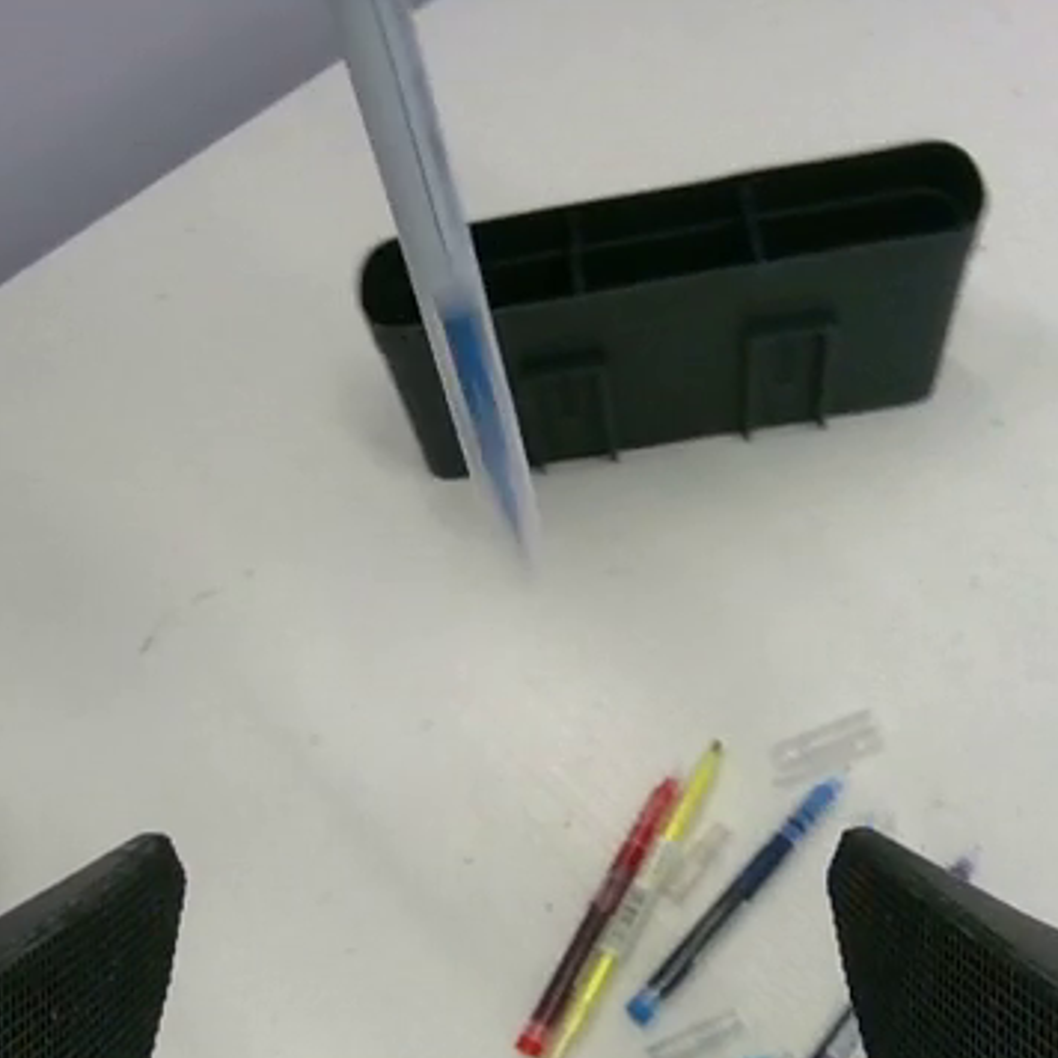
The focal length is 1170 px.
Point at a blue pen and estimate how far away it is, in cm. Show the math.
Pixel: (768, 860)
Edge pixels: (633, 1020), (833, 780)
Span in pixels = √((833 - 633)² + (1020 - 780)²) = 312 px
Actual span ≈ 11.6 cm
Depth = focal length × actual span / span in pixels = 1170 × 11.6 / 312 = 43.5 cm
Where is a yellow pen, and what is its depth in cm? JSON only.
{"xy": [622, 934], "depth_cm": 42.4}
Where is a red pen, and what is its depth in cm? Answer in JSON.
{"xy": [661, 800], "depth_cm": 44.5}
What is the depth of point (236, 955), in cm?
44.9
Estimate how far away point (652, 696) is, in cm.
47.0
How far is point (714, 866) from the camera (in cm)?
43.5
